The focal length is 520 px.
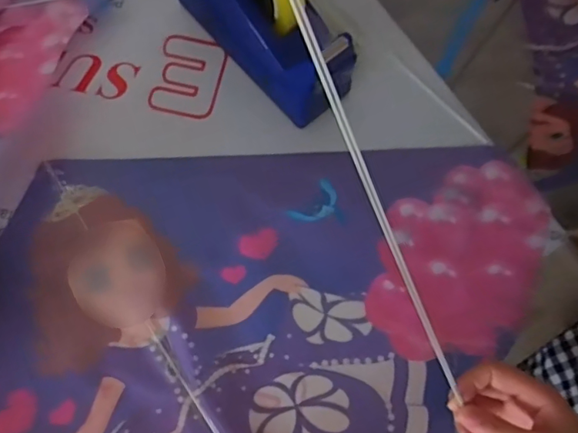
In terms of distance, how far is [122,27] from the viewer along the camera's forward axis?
1.834ft

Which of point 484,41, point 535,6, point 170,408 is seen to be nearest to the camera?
point 170,408

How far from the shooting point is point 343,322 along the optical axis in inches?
18.92

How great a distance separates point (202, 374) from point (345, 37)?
323mm

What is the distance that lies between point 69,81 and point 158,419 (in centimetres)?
34.8

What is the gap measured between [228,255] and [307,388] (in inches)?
5.54

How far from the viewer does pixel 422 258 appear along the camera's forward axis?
0.507m

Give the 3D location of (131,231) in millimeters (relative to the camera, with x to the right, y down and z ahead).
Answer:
(-151, 15, 487)

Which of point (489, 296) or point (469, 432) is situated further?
point (489, 296)

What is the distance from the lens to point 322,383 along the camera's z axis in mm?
464

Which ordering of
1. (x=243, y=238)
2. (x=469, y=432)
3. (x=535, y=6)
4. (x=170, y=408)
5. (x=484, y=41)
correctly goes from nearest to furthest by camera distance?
(x=469, y=432), (x=170, y=408), (x=243, y=238), (x=535, y=6), (x=484, y=41)

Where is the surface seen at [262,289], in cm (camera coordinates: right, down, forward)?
(-2.6, 6.8, 48.5)

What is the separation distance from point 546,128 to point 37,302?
0.642 meters

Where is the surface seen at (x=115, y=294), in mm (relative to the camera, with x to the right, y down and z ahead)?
(-160, 72, 468)

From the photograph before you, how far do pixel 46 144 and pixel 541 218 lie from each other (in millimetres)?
491

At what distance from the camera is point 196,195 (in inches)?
19.85

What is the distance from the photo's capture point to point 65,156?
0.501 m

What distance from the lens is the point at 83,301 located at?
1.536 ft

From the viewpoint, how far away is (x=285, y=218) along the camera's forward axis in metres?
0.508

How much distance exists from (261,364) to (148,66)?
1.079ft

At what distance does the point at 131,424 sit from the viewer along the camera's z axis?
1.443 ft

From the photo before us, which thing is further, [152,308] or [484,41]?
[484,41]
